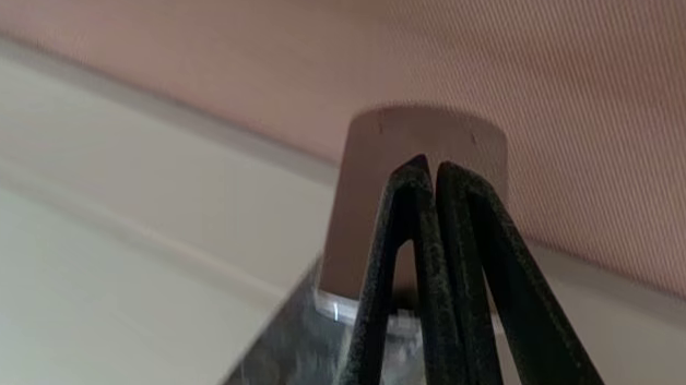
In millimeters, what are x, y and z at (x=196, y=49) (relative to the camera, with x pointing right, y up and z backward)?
(-57, 56, -281)

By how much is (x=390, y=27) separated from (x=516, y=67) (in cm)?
4.3

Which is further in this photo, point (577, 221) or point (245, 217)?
point (245, 217)

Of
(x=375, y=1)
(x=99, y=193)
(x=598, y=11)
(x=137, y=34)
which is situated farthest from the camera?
(x=99, y=193)

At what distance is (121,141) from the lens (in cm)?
31.9

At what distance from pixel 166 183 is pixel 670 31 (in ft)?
0.722

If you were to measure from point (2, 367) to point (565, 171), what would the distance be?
0.831 ft

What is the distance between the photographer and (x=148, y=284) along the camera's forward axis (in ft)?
1.129

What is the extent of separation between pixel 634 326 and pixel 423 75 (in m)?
0.112

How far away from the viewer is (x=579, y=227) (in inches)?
9.18

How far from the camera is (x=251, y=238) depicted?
31.5cm

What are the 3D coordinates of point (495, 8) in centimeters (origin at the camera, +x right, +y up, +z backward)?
(4.5, 5.4, -20.6)

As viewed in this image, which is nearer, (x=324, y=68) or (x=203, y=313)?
(x=324, y=68)

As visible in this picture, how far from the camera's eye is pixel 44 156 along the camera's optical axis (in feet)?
1.202

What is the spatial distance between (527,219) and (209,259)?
0.166 m

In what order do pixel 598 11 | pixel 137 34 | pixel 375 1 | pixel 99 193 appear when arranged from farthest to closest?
pixel 99 193, pixel 137 34, pixel 375 1, pixel 598 11

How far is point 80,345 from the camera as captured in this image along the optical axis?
323mm

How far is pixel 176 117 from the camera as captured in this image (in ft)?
0.964

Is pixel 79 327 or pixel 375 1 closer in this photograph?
pixel 375 1

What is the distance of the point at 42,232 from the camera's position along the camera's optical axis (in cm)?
37.5

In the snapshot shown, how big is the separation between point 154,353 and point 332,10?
0.175 metres

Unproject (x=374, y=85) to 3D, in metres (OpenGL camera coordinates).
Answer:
(0.011, 0.037, -0.245)

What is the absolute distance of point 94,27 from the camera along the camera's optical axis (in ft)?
1.006
